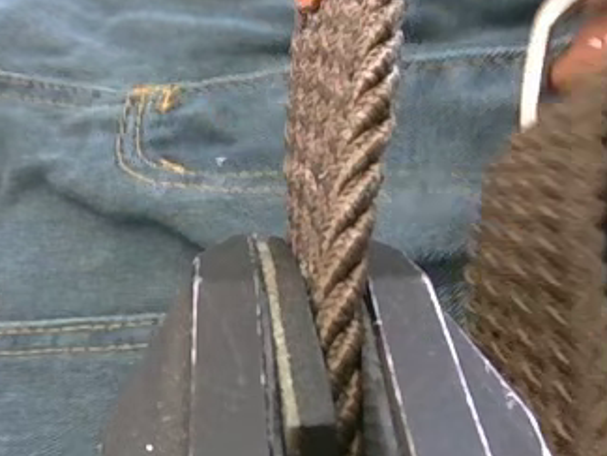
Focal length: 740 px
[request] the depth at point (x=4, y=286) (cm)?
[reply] 20.1
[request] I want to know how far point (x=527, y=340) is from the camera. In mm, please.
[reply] 108
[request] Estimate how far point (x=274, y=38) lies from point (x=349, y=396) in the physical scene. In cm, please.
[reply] 16.5
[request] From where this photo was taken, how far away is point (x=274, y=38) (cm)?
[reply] 21.5
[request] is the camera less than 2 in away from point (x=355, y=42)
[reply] No.
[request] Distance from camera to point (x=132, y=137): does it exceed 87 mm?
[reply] Yes.
